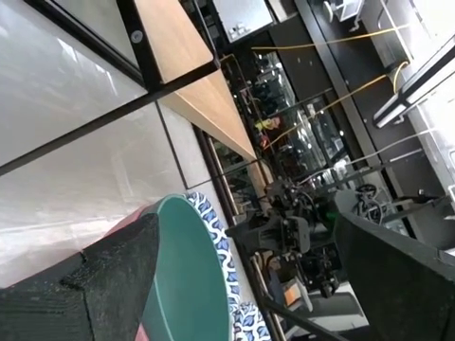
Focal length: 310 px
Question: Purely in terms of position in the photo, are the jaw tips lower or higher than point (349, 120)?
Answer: Lower.

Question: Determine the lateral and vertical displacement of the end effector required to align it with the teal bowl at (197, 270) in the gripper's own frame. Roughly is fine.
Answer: 0.03 metres left / 0.13 metres down.

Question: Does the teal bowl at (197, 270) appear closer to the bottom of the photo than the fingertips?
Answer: Yes.

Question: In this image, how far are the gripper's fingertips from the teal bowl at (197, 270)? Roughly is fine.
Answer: Roughly 0.20 metres.

